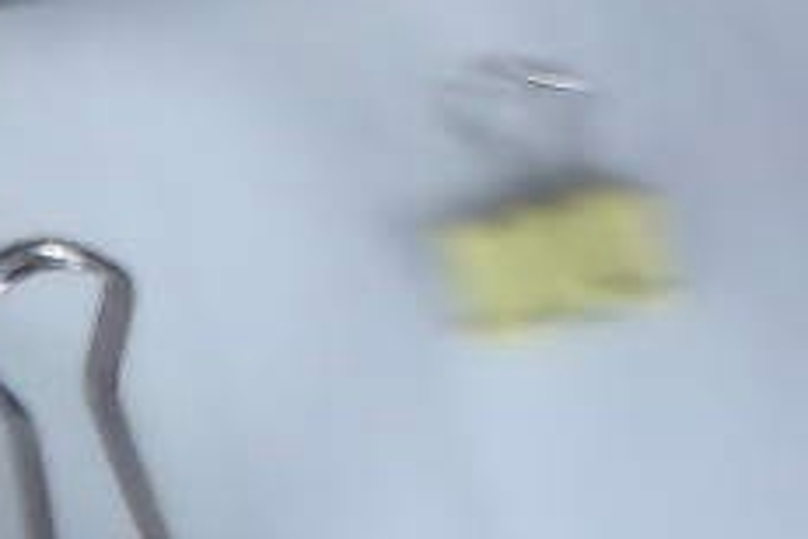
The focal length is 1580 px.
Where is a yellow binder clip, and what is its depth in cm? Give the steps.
Position in the image: (571, 243)
Edge pixels: (516, 61), (569, 318)
Size in pixels = √((569 − 516)² + (318 − 61)²) = 262 px
True size ≈ 3.6 cm
Depth = focal length × true size ÷ size in pixels = 1580 × 3.6 ÷ 262 = 21.7 cm
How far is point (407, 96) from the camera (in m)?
0.215
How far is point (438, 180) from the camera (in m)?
0.212
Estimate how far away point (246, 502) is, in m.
0.206
